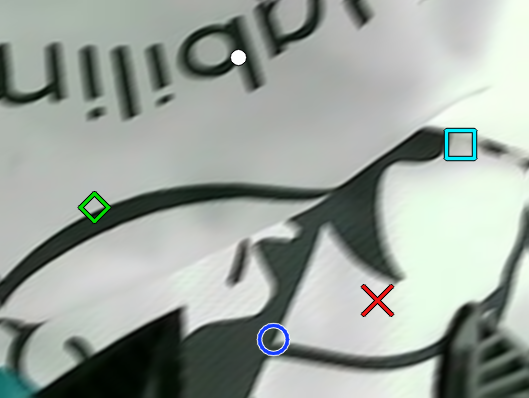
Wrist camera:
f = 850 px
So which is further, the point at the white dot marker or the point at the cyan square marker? That's the point at the cyan square marker.
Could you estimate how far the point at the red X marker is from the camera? I'd say 0.150 meters.
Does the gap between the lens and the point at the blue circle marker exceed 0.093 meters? yes
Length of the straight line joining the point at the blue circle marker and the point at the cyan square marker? ~0.049 meters
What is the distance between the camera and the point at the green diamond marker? Roughly 0.135 meters from the viewpoint.
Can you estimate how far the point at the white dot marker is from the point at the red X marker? I get 0.049 meters.
